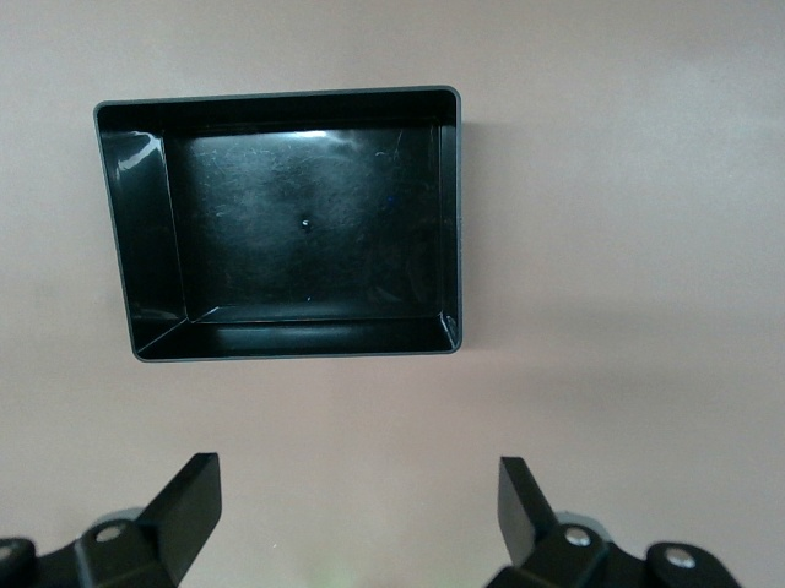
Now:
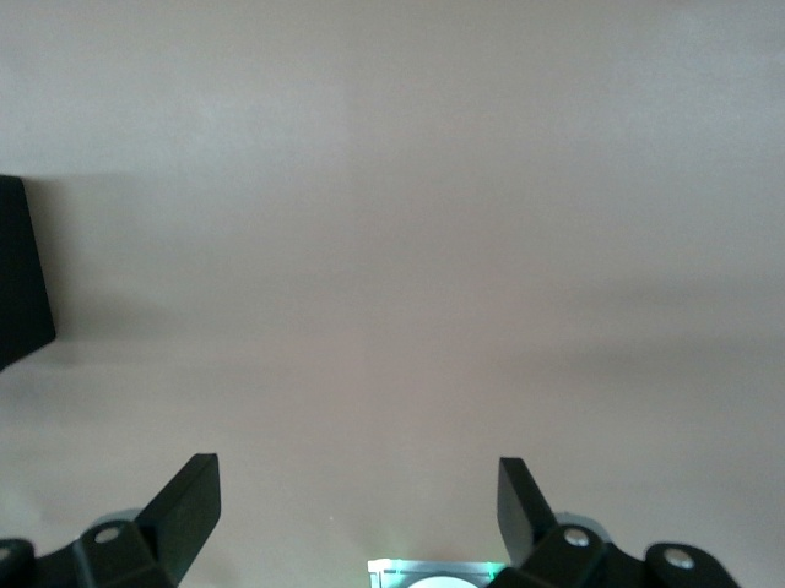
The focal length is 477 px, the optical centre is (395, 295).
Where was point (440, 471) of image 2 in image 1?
[398, 503]
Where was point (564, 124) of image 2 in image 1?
[565, 160]
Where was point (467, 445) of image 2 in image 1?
[429, 478]
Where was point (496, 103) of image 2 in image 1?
[499, 129]
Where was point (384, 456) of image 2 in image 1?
[340, 484]
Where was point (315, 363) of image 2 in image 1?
[277, 379]
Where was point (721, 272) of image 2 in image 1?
[698, 326]
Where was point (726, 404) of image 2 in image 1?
[688, 456]
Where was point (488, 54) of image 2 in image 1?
[497, 78]
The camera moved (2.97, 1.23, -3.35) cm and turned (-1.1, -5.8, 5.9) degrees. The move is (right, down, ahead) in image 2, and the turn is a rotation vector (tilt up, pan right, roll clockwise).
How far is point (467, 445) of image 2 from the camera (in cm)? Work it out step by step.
Same point in image 1: (429, 478)
Lens distortion: small
With the camera's turn undone = (429, 478) rotated by (1.1, 5.8, -5.9) degrees = (496, 463)
Parallax in x = 496 - 467 = 29 px
Pixels from centre = 496 - 395 = 101 px
Depth = (focal length · move right - pixels from centre · move ahead) / parallax = (477 · 2.97 - 101 · (-3.35)) / 29 = (1416.69 - (-338.35)) / 29 = 1755.04 / 29 = 60.5 cm
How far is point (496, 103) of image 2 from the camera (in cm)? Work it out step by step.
Same point in image 1: (499, 129)
Lens distortion: small
With the camera's turn undone = (499, 129) rotated by (1.1, 5.8, -5.9) degrees = (533, 101)
Parallax in x = 533 - 496 = 37 px
Pixels from centre = 533 - 395 = 138 px
Depth = (focal length · move right - pixels from centre · move ahead) / parallax = (477 · 2.97 - 138 · (-3.35)) / 37 = (1416.69 - (-462.3)) / 37 = 1878.99 / 37 = 50.8 cm
